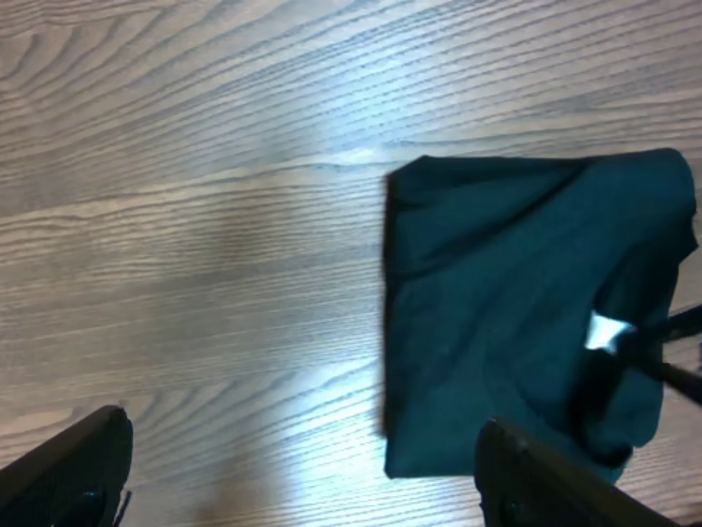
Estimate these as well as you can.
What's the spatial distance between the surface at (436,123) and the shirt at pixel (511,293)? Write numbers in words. Fourteen centimetres
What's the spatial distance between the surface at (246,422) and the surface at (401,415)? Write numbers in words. Thirteen centimetres
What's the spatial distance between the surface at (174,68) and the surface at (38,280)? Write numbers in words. Nineteen centimetres
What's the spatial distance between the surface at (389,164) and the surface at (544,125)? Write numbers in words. Twelve centimetres
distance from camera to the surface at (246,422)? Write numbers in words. Thirty-nine centimetres
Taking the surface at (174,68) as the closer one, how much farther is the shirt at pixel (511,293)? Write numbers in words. Five centimetres
